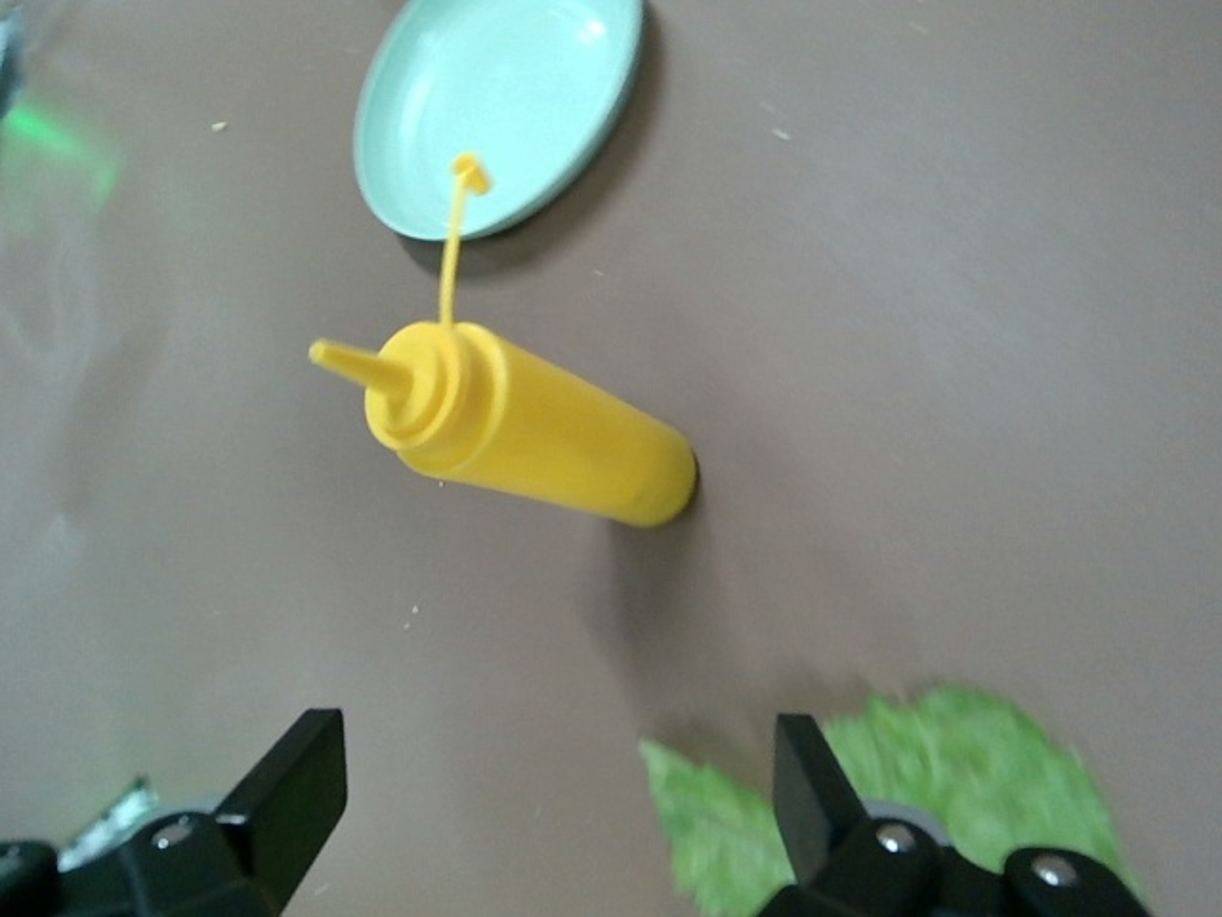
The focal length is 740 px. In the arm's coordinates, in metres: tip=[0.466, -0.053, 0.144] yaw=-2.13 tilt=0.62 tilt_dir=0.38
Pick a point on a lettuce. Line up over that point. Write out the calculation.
Lettuce: pixel (917, 795)
Spot straight below the gripper: (773, 688)
Offset right in the picture ≈ 0.051 m
Offset up in the picture ≈ -0.034 m
Picture right, in the arm's axes = (cos(yaw), sin(yaw)) = (cos(-2.13), sin(-2.13)) = (-0.531, -0.848)
Picture up, in the arm's axes = (-sin(yaw), cos(yaw)) = (0.848, -0.531)
Move = offset right × picture right + offset up × picture up = 0.051 × (-0.531, -0.848) + (-0.034) × (0.848, -0.531) = (-0.056, -0.025) m
Goal = tip + move = (0.466, -0.053) + (-0.056, -0.025) = (0.410, -0.078) m
Length of the move = √((-0.056)² + (-0.025)²) = 0.061 m
Lined up before the move (within 0.02 m)? 0.061 ≥ 0.02, so no
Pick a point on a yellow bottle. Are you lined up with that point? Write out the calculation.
Yellow bottle: pixel (526, 425)
Spot straight below the gripper: (773, 688)
Offset right in the picture ≈ -0.031 m
Offset up in the picture ≈ 0.081 m
Picture right, in the arm's axes = (cos(yaw), sin(yaw)) = (cos(-2.13), sin(-2.13)) = (-0.531, -0.848)
Picture up, in the arm's axes = (-sin(yaw), cos(yaw)) = (0.848, -0.531)
Move = offset right × picture right + offset up × picture up = -0.031 × (-0.531, -0.848) + 0.081 × (0.848, -0.531) = (0.085, -0.017) m
Goal = tip + move = (0.466, -0.053) + (0.085, -0.017) = (0.551, -0.070) m
Length of the move = √(0.085² + (-0.017)²) = 0.087 m
Lined up (within 0.02 m)? 0.087 ≥ 0.02, so no
